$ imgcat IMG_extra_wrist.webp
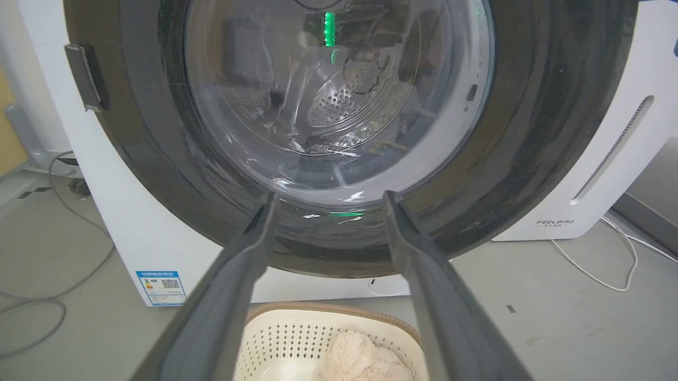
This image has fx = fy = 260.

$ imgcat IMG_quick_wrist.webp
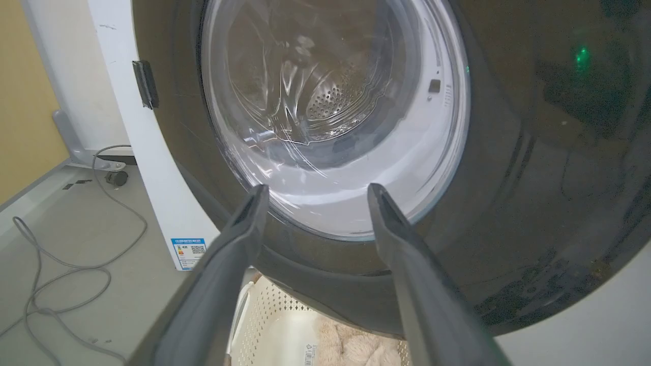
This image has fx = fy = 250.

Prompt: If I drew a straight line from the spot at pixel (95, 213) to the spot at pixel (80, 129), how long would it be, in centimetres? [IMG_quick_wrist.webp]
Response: 37.0 centimeters.

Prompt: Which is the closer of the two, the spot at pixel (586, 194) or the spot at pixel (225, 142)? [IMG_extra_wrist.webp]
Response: The spot at pixel (225, 142).

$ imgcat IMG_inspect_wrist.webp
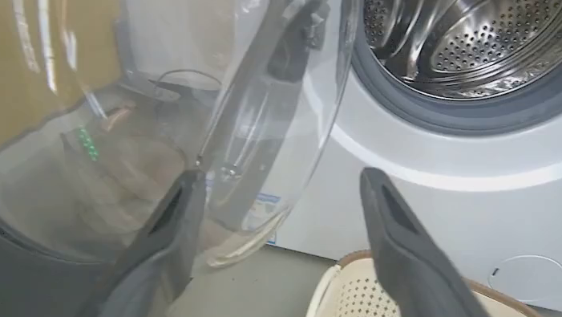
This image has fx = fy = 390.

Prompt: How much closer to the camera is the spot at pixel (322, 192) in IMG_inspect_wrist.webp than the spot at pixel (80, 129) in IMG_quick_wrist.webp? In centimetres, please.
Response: 27.0 centimeters.

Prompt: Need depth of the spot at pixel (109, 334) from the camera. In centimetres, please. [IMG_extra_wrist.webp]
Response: 47.7 centimeters.

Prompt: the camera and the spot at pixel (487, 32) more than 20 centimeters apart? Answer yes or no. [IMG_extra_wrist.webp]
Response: Yes.

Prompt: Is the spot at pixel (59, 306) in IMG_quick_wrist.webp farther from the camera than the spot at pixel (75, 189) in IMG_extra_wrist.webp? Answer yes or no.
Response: No.

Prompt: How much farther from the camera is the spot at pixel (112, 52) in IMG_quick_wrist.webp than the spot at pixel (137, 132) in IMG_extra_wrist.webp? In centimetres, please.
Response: 5.3 centimeters.

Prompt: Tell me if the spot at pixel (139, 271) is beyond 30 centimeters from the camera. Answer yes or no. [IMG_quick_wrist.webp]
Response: Yes.

